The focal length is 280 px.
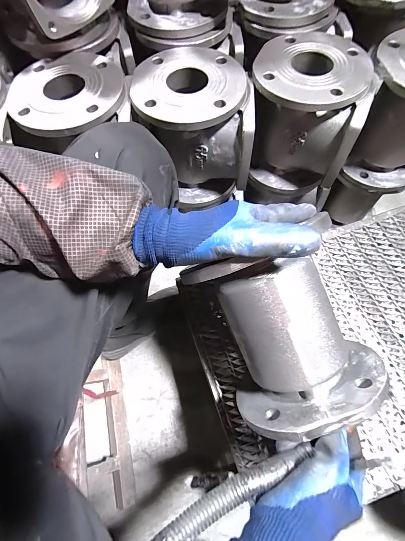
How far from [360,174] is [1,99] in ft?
2.127

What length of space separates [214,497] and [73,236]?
0.846 feet

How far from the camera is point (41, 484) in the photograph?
0.270 meters

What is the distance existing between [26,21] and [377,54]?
56.5cm

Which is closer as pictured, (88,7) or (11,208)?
(11,208)

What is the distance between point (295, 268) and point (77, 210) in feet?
0.704

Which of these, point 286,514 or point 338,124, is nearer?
point 286,514

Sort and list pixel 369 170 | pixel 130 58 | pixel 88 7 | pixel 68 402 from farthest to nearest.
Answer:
pixel 369 170 > pixel 130 58 > pixel 88 7 > pixel 68 402

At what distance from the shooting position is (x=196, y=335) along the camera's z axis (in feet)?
1.531

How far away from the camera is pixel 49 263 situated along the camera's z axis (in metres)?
0.280

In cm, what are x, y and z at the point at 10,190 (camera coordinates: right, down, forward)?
(-16.4, -6.8, 24.2)

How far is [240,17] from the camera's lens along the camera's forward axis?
509 millimetres

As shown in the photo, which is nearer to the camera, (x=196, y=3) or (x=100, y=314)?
(x=100, y=314)

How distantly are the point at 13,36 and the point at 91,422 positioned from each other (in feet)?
2.383

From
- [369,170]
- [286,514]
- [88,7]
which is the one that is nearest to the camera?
[286,514]

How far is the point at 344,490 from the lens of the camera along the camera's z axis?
237 millimetres

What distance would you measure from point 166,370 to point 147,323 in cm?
12.7

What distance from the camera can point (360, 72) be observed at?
0.411 m

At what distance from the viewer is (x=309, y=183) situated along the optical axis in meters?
0.573

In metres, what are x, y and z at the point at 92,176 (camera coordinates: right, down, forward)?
(-0.096, -0.082, 0.245)

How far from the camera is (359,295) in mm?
487

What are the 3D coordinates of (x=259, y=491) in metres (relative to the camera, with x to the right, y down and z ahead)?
(0.051, 0.198, 0.252)

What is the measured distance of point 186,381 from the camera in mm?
620
